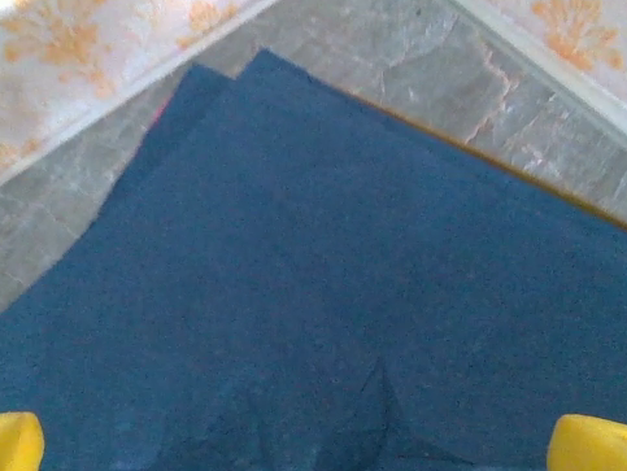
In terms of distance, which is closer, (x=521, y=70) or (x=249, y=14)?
(x=521, y=70)

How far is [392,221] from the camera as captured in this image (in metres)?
0.149

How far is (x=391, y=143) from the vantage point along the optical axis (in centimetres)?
16.0

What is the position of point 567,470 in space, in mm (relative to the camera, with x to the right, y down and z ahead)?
(45, 41, 89)

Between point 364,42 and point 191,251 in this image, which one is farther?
point 364,42

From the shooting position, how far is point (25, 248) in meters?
0.248

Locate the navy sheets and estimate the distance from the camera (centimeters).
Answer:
(330,332), 13.7 centimeters

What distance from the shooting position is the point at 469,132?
0.754 ft

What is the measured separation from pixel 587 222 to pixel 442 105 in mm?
114

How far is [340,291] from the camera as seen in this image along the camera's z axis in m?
0.142

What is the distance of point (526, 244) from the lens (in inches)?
5.47

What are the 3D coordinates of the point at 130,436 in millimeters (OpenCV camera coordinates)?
(-48, 53, 130)

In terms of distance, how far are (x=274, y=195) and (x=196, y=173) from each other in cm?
2.7

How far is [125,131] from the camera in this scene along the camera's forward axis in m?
0.267

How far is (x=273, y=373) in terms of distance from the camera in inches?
5.27

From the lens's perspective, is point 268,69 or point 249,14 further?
point 249,14

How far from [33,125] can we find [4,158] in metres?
0.025

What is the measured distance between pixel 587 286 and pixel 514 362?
2.8cm
